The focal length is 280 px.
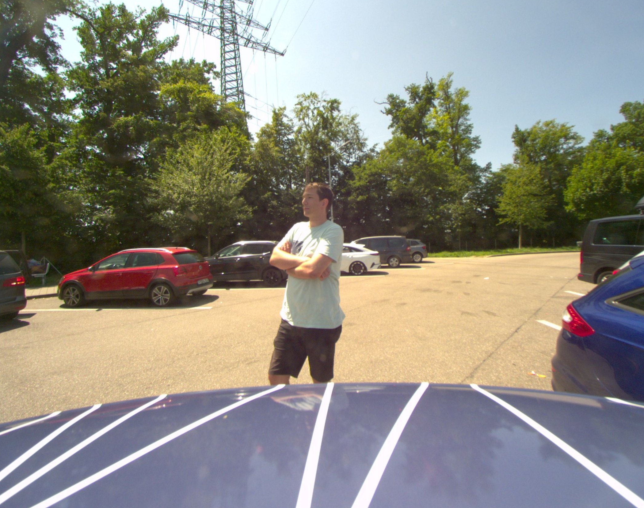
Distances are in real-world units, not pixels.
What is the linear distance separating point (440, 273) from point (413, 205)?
17279 millimetres

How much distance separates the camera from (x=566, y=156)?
39084 millimetres

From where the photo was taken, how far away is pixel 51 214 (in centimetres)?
1274

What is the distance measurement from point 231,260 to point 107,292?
340cm

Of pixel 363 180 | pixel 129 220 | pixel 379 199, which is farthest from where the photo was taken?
pixel 379 199

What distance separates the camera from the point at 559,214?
122ft

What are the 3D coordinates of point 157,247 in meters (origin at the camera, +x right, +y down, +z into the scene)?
(-11.80, -0.50, 20.53)

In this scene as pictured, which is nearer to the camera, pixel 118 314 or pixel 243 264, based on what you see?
pixel 118 314

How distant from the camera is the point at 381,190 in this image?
102 feet

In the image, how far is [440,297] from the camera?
7632 millimetres

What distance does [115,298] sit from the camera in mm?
7159

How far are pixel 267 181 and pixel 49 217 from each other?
14.7 m

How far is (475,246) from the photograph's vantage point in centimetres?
3398

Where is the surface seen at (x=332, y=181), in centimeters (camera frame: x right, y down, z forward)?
(118, -782, 2968)

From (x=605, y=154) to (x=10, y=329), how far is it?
128 feet

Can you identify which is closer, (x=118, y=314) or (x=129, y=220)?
(x=118, y=314)

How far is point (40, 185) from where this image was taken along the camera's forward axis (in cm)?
1252

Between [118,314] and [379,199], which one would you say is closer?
[118,314]

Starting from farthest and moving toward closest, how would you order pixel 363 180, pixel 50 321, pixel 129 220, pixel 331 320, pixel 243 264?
pixel 363 180 > pixel 129 220 > pixel 243 264 > pixel 50 321 > pixel 331 320

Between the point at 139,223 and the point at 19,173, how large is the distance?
7.80m

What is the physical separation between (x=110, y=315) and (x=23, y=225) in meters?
9.70

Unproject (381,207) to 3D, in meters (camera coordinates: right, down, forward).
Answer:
(6.09, -4.70, 27.67)

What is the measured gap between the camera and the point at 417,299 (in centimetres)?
749
